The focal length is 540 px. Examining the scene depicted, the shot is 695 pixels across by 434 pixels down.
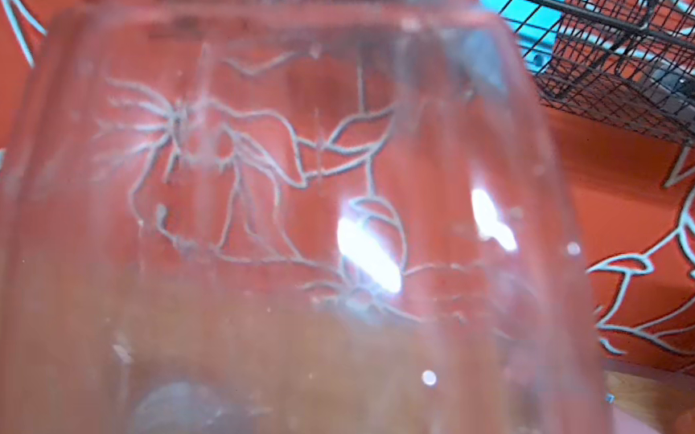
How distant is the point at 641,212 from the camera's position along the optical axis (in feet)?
1.766

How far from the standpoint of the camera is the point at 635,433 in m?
0.423

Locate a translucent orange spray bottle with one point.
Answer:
(292, 266)

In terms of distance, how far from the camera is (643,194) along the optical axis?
1.732ft

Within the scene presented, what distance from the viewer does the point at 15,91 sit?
0.402 meters

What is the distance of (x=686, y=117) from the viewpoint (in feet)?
1.202

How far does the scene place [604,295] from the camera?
1.934 feet

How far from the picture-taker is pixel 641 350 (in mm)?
638

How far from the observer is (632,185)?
0.521 m

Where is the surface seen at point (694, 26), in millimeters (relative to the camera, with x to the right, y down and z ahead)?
(260, -137, 436)
